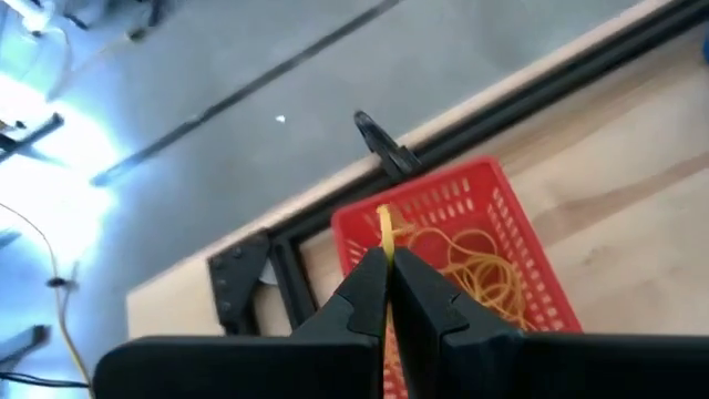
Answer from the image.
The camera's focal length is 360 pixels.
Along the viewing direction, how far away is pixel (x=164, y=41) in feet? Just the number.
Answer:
7.2
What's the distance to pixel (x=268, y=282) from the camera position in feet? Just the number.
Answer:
0.9
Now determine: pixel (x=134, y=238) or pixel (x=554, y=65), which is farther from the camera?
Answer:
pixel (x=134, y=238)
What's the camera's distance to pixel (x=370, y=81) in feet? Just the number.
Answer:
5.0
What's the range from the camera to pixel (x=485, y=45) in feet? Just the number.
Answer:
4.6
